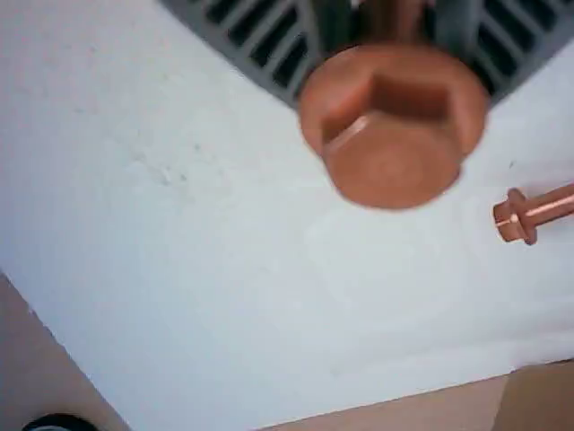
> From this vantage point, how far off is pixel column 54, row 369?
roughly 9.0 in
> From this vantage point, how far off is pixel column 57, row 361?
roughly 9.1 in
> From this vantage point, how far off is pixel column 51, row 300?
roughly 9.0 in
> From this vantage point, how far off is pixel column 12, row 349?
roughly 8.9 in
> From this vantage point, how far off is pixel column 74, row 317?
roughly 9.0 in
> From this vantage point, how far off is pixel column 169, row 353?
roughly 9.1 in
